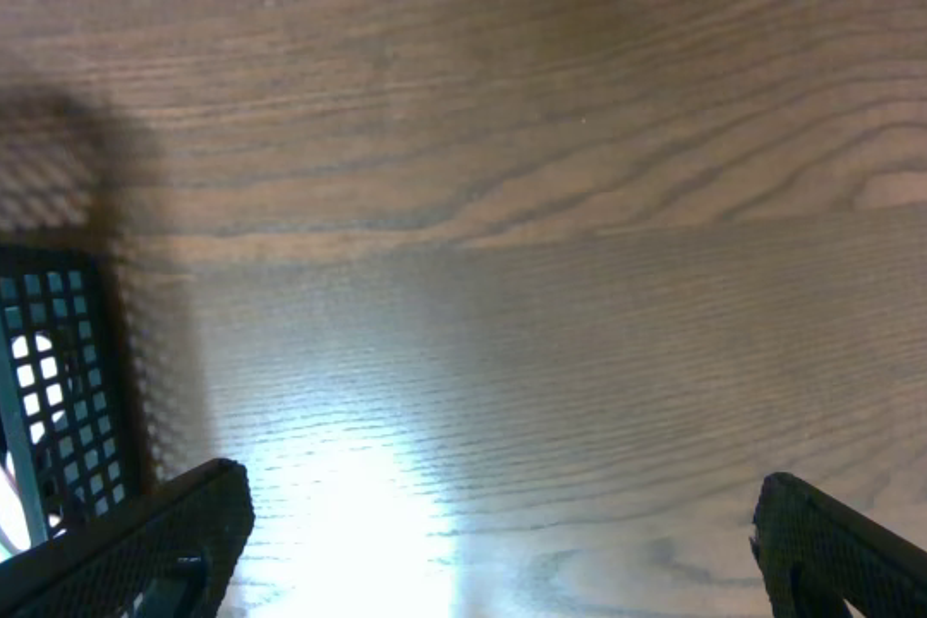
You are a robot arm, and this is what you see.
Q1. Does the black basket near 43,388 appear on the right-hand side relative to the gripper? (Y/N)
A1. N

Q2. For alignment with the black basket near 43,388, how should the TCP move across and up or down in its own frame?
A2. left by 0.195m and down by 0.059m

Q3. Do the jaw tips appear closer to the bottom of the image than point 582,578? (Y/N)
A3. N

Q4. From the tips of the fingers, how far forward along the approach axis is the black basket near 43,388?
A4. ~0.127m

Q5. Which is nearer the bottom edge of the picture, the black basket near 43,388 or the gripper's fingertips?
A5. the gripper's fingertips

